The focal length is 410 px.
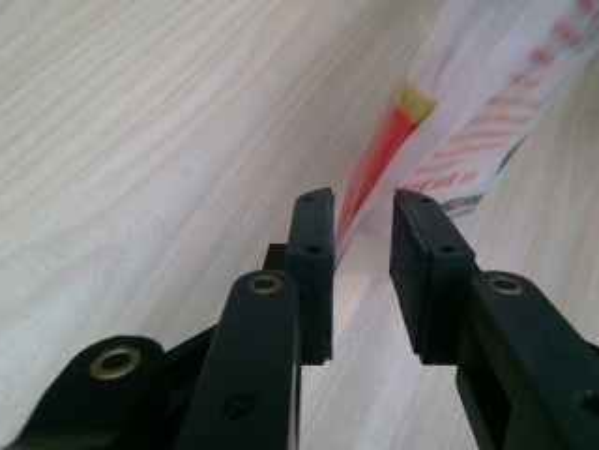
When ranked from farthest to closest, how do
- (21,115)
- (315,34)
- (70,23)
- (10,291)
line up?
(315,34)
(70,23)
(21,115)
(10,291)

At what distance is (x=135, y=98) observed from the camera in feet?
0.646

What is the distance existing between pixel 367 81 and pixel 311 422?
175 mm

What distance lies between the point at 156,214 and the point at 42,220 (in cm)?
4.1

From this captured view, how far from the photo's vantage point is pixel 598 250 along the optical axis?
0.679 ft

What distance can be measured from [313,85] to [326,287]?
16.2 cm

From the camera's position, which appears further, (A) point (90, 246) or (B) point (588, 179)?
(B) point (588, 179)

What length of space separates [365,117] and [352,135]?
0.016 m

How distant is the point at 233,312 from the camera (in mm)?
69

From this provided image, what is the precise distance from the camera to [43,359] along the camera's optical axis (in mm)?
148

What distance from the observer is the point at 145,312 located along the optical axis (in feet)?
0.522

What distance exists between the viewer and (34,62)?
0.642ft

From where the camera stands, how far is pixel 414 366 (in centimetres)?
16.6

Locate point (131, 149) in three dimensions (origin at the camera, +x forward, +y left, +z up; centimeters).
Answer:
(18.6, 7.3, 3.3)

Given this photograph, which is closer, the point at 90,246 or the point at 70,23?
the point at 90,246

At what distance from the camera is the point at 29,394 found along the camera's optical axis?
143mm

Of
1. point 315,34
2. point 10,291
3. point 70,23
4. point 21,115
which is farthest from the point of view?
point 315,34

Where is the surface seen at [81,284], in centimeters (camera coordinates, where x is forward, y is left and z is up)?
(16.0, 8.1, -2.2)

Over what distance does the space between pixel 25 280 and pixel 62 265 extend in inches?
0.49

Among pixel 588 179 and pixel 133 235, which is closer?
pixel 133 235

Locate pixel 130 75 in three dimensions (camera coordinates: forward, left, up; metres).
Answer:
(0.202, 0.080, 0.071)

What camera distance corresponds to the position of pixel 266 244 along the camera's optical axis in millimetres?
178

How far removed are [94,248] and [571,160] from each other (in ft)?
0.844
